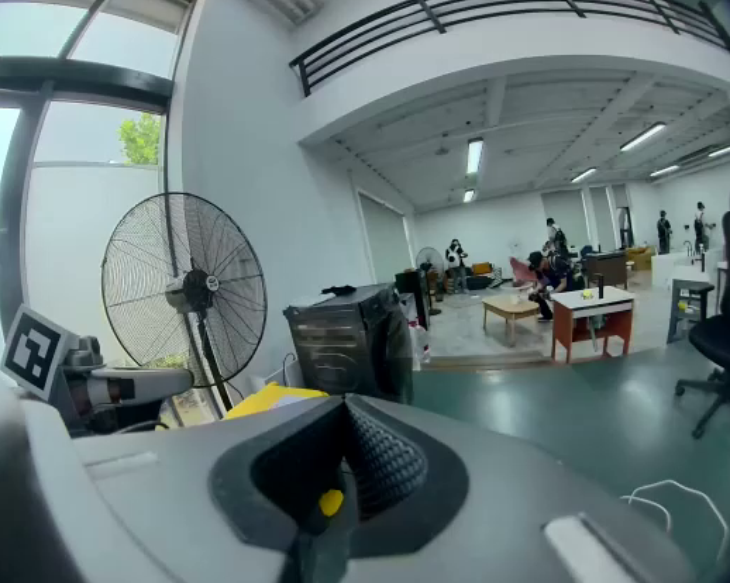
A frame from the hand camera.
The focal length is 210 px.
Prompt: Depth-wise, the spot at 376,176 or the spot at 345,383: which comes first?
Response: Looks like the spot at 345,383.

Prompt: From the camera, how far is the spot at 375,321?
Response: The camera is 1.02 m from the spot at 375,321.

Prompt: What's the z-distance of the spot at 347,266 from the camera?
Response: 2.51 m or so.

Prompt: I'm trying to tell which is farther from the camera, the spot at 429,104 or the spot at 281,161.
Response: The spot at 429,104 is the farther one.

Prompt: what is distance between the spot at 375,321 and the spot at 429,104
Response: Estimated: 2.46 m.

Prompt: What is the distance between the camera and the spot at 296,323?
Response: Approximately 1.12 m.

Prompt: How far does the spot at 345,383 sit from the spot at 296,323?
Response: They're about 0.42 m apart.

